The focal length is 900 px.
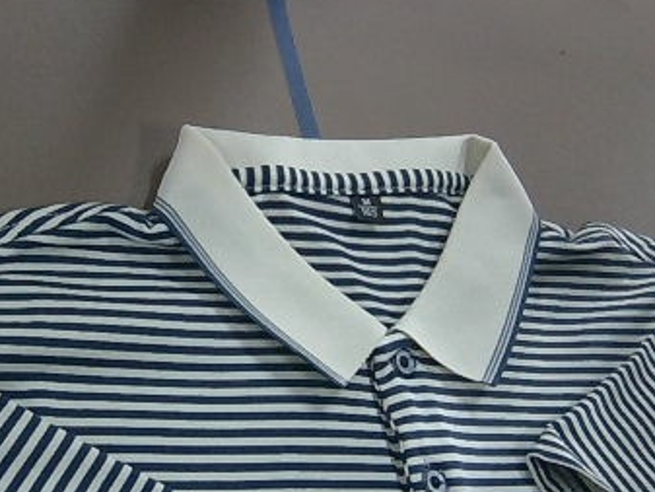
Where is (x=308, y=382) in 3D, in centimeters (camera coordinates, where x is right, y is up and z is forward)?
(-0.7, -5.2, 34.5)

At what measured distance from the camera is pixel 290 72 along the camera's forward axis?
42.7cm

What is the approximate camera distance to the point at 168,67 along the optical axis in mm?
392

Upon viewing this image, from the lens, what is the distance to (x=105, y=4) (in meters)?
0.391

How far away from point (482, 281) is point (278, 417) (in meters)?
0.124

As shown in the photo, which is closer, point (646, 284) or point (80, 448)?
point (80, 448)

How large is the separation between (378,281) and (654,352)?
0.478 feet

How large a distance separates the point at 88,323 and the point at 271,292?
0.246ft

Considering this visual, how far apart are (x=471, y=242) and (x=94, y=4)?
195mm

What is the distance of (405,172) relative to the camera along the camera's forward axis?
0.415 meters

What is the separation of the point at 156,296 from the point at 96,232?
32mm

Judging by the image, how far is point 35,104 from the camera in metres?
0.348

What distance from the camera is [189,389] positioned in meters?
0.319

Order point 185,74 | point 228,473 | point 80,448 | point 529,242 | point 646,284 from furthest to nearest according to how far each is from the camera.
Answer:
point 646,284
point 529,242
point 185,74
point 228,473
point 80,448

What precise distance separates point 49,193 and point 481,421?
0.196 m

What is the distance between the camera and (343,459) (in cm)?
33.6

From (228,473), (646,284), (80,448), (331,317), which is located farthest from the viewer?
(646,284)

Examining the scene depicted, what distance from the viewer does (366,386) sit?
35.7 cm

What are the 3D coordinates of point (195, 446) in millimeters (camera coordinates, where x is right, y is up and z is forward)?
(-46, -70, 310)

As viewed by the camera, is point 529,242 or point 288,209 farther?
point 529,242

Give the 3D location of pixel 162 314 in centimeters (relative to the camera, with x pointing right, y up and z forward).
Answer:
(-6.0, -2.5, 32.5)

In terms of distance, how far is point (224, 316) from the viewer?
1.115 feet

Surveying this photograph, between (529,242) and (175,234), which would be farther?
(529,242)
